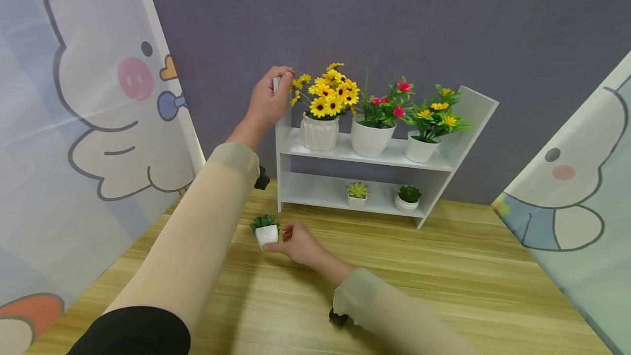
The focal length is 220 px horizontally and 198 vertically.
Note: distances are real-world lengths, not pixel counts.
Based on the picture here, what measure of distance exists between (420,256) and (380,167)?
30.2 centimetres

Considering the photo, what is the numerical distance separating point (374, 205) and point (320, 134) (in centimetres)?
27.7

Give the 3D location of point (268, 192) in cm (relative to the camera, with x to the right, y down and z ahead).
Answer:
(-15.9, 5.4, 71.5)

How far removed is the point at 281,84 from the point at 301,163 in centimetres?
32.2

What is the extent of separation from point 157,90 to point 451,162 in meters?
0.699

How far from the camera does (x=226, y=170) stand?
32.8 centimetres

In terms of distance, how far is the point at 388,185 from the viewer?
27.84 inches

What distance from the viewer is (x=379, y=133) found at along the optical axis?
497 mm

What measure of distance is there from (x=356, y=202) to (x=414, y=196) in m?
0.157

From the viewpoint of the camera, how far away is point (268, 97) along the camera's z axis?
0.409m

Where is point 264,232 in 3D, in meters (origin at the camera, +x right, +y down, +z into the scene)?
(-0.126, 0.143, 0.525)

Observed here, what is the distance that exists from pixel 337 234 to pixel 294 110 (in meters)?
0.391

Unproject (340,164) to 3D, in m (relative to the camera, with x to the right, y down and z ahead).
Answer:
(0.073, -0.046, 0.696)

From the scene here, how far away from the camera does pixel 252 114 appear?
1.321 ft

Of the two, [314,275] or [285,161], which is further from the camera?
[285,161]

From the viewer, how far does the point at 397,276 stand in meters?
0.486

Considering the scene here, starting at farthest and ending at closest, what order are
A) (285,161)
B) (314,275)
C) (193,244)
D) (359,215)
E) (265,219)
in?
(285,161) → (359,215) → (265,219) → (314,275) → (193,244)

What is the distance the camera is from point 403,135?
52.0 centimetres

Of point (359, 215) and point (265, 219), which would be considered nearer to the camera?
point (265, 219)

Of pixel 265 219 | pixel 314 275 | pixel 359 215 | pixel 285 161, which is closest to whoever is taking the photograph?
pixel 314 275

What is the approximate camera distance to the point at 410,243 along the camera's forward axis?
586mm

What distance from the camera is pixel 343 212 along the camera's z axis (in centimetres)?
64.6

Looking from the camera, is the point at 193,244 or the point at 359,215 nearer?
the point at 193,244
